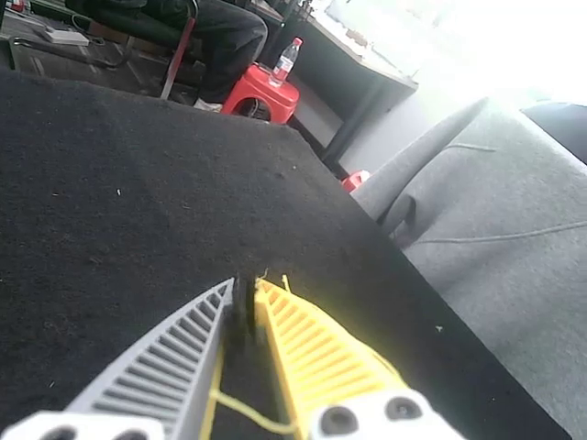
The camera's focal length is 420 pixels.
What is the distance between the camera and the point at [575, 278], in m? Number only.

0.487

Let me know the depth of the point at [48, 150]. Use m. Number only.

0.327

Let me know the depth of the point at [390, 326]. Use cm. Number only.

39.1

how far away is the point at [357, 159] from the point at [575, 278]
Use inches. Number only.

84.0

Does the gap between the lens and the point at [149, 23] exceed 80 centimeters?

Yes

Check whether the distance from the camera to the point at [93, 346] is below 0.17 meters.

No

